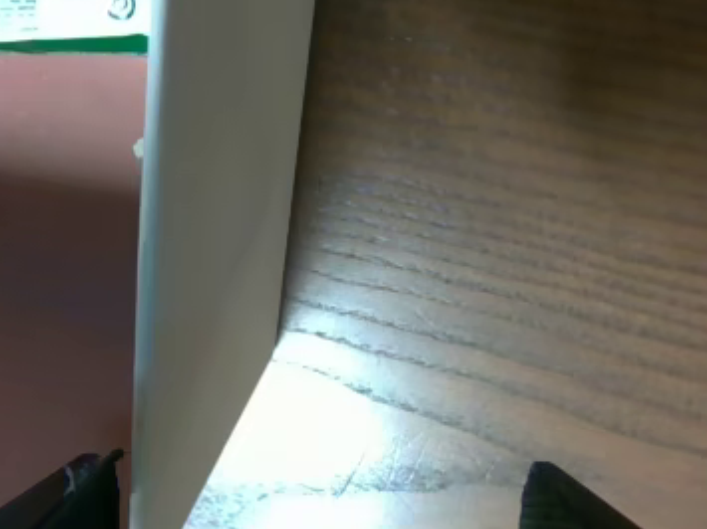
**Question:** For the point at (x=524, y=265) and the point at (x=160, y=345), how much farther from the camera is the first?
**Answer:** It's 74 mm farther away.

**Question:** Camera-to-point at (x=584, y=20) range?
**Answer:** I'd estimate 146 mm.

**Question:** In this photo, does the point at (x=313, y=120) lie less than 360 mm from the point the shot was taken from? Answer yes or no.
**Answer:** Yes

